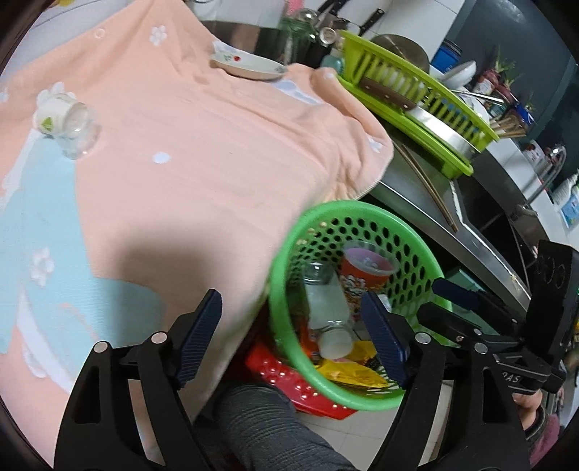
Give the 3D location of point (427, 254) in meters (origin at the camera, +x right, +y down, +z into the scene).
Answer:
(0.210, 0.031, 0.297)

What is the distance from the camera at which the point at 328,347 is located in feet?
0.748

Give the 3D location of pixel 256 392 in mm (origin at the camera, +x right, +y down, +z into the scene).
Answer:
(-46, 206, 235)

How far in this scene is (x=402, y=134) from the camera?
18.65 inches

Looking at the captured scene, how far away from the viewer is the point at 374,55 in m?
0.319

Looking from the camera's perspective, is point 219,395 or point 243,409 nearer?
point 243,409

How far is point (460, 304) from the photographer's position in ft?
0.560

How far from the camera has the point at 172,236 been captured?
0.525 ft

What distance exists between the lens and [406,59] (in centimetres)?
33.8

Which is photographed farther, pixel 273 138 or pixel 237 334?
pixel 273 138

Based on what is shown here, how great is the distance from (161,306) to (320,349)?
0.585 feet

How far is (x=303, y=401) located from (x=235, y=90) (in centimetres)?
59.1

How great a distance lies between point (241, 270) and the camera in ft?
0.543

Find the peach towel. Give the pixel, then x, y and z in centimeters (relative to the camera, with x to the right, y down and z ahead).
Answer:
(217, 145), at (-8.4, -10.1, 23.1)

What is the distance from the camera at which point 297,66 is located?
444 mm

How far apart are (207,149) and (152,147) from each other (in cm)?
6.8

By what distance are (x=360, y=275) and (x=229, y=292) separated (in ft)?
0.625

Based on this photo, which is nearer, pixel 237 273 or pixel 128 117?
pixel 237 273

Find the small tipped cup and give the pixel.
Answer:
(62, 116)
